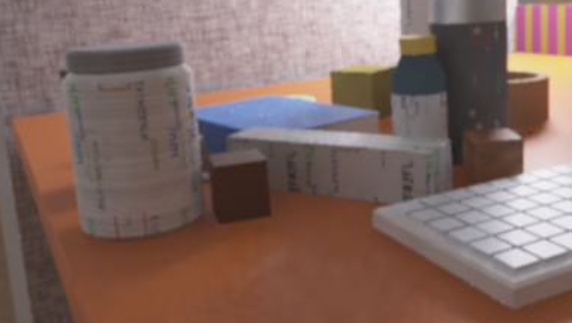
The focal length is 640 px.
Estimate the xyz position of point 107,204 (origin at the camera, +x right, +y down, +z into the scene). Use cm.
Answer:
(-11.2, 2.6, 41.9)

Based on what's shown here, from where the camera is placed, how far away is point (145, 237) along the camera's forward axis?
426mm

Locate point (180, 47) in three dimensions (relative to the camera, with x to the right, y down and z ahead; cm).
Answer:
(-6.9, -7.6, 42.4)

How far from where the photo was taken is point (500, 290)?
30.4cm

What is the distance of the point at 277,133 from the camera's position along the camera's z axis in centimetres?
52.1

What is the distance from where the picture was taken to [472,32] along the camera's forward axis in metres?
0.503

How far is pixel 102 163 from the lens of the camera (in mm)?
412

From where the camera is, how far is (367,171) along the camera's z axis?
0.461 metres

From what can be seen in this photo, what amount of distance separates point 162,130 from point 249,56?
0.692 meters

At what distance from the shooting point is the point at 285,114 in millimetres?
646

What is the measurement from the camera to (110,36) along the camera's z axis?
987 mm

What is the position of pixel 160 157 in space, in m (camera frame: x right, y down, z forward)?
(-0.079, -0.003, 0.416)

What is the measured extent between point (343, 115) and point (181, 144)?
23.0 cm

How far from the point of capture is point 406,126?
509 millimetres
